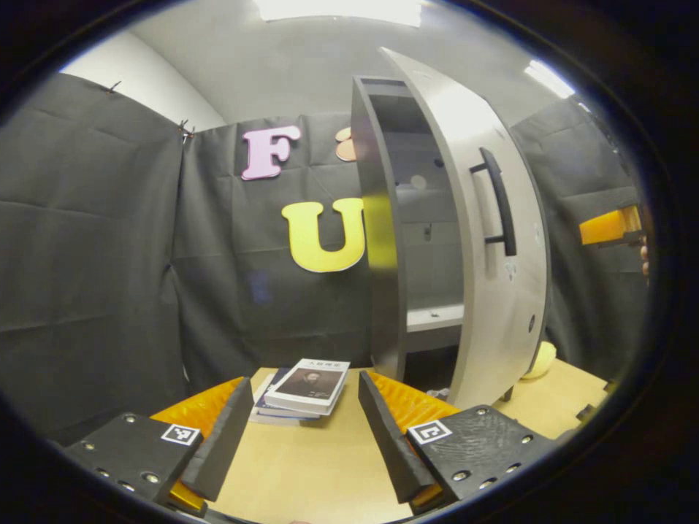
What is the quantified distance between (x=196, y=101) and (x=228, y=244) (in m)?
1.916

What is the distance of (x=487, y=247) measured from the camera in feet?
0.711

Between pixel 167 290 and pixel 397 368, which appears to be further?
pixel 167 290

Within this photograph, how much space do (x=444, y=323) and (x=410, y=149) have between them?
0.672 metres

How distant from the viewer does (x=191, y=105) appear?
4.081 feet

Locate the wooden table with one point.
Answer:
(304, 474)

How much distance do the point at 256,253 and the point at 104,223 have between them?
2.016 ft

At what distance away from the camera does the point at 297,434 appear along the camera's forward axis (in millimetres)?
435

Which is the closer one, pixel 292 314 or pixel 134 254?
pixel 134 254

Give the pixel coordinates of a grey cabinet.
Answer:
(381, 254)

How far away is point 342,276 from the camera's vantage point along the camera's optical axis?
91.0 cm

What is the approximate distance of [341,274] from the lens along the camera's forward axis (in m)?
0.910

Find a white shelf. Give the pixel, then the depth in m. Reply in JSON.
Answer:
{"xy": [432, 317], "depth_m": 0.465}

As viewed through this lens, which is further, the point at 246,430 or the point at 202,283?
the point at 202,283

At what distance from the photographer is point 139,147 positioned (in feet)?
1.794

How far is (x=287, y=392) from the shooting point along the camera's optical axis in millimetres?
504

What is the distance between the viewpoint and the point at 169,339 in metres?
0.657

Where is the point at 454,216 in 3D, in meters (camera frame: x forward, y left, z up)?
(0.729, -0.365, 0.172)

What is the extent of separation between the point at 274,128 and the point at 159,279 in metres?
0.997

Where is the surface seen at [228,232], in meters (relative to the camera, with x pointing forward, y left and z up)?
(0.871, 0.497, 0.144)
